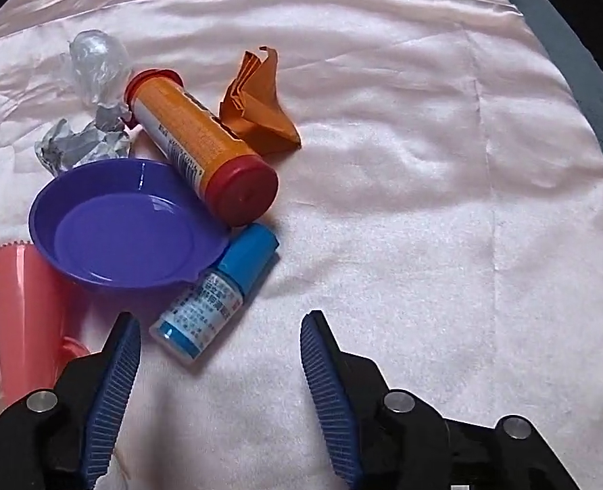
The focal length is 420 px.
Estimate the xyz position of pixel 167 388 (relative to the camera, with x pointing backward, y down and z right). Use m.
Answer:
(-0.138, 0.053, -0.046)

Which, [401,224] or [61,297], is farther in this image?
[401,224]

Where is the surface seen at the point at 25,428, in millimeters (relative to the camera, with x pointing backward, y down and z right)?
(-60, 36, -50)

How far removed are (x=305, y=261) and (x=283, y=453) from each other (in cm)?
7.2

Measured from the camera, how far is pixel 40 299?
0.127 m

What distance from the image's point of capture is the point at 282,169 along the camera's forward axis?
183 mm

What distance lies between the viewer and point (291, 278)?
158mm

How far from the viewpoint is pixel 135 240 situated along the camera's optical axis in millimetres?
140

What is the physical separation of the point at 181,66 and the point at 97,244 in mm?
144

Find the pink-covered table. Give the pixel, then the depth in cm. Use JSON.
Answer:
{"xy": [453, 182], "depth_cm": 17.5}

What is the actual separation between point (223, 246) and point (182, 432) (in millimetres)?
69

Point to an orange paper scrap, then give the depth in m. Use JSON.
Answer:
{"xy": [257, 101], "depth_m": 0.172}

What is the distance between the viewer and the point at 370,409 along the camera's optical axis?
0.083 metres

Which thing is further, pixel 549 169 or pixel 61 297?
pixel 549 169

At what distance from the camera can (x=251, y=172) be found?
0.459 feet

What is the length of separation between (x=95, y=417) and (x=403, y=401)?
64mm

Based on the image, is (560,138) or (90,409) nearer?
(90,409)

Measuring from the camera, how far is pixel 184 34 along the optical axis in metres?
0.245

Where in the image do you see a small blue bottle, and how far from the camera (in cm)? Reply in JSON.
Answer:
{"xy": [218, 294], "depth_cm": 13.8}

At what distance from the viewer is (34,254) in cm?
13.1

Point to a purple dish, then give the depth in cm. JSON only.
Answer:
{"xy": [120, 226], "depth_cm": 14.3}
